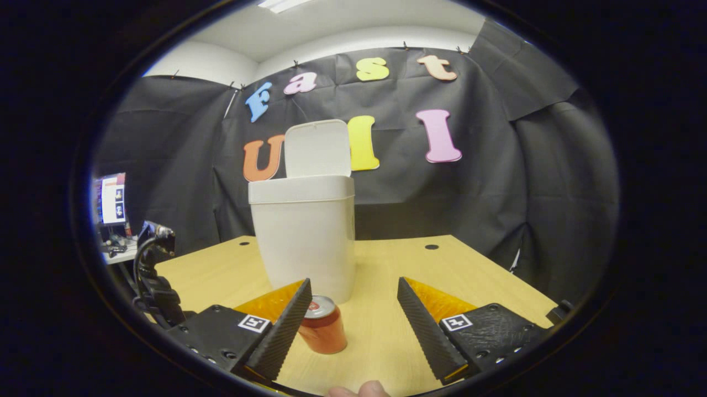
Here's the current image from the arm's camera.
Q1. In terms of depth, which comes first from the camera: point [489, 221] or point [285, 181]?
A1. point [285, 181]

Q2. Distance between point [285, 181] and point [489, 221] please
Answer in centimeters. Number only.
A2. 82.1

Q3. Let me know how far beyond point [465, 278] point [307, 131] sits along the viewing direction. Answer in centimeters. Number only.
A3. 9.7

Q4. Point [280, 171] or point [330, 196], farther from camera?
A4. point [280, 171]

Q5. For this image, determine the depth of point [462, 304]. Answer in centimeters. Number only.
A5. 8.5

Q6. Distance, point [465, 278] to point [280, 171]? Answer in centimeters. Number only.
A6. 94.1

